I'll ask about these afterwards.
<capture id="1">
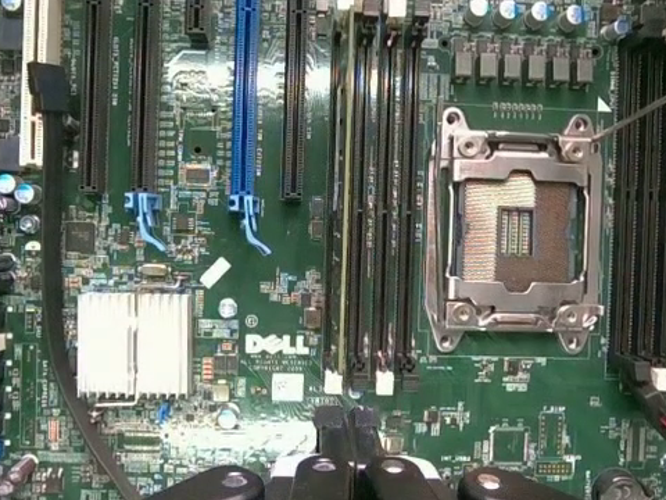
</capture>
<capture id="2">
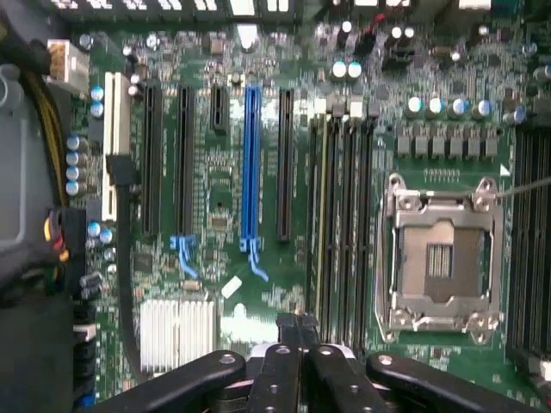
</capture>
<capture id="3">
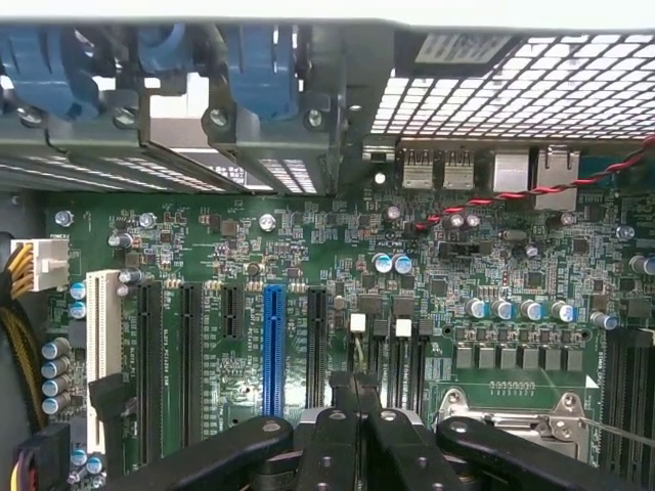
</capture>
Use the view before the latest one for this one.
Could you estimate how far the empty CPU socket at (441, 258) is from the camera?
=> about 20.5 cm
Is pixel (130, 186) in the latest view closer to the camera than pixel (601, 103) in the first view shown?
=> yes
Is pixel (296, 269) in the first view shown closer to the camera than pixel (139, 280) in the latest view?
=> no
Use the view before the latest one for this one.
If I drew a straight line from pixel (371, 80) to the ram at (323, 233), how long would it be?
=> about 9.8 cm
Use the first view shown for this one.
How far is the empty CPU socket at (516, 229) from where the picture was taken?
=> about 23.6 cm
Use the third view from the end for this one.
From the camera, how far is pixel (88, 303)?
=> about 21.2 cm
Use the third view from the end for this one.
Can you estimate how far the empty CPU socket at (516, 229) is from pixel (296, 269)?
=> about 9.5 cm
